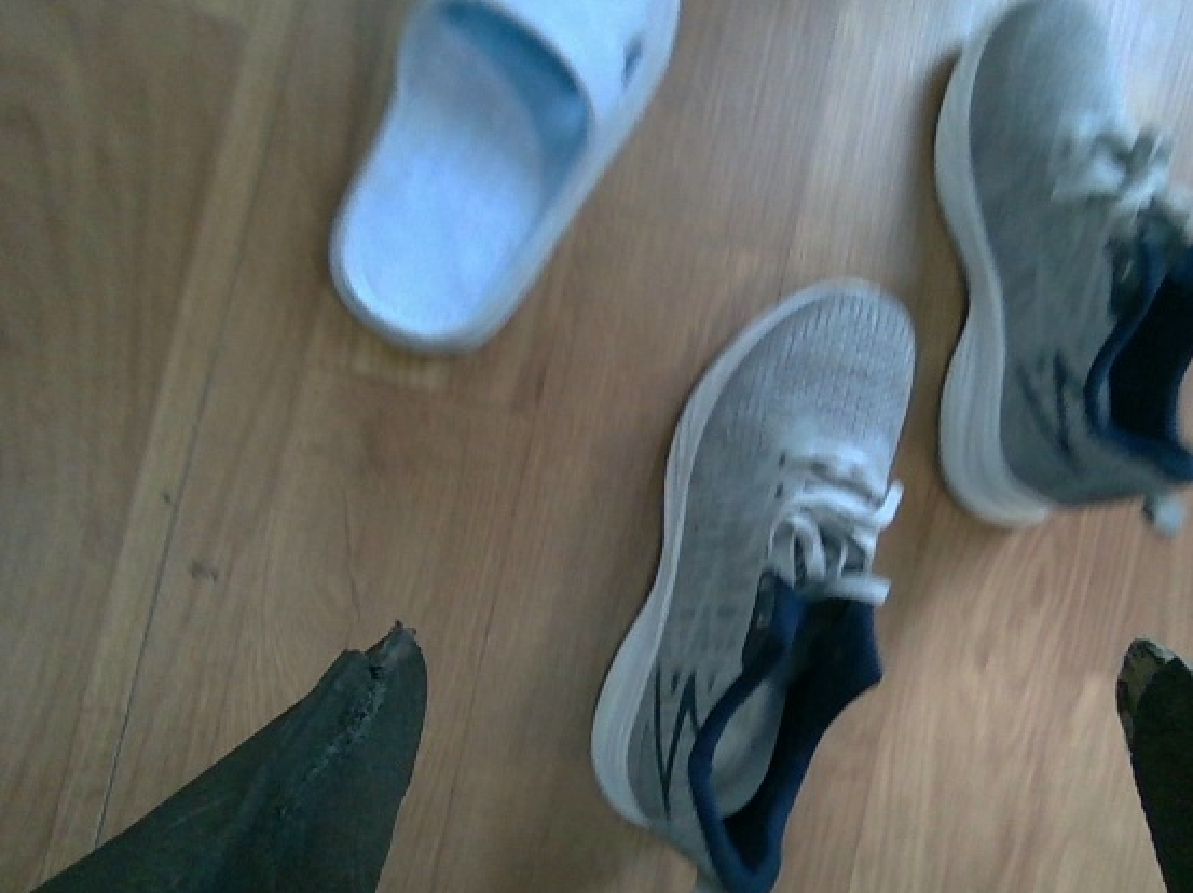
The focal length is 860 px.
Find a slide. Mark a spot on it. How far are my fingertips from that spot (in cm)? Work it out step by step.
Where the fingertips would meet: at (766, 658), depth ≈ 10.2 cm
Slide: at (508, 136), depth ≈ 34.9 cm
Forward = object depth - fingertip depth = 34.9 - 10.2 = 24.7 cm
Right of the fingertips ≈ -8.3 cm
Down from the fingertips ≈ -16.0 cm
Straight-line distance = √(forward² + right² + down²) = √(24.7² + (-8.3)² + (-16.0)²) = 30.6 cm
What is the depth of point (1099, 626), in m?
0.487
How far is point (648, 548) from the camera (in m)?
0.398
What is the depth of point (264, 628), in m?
0.351
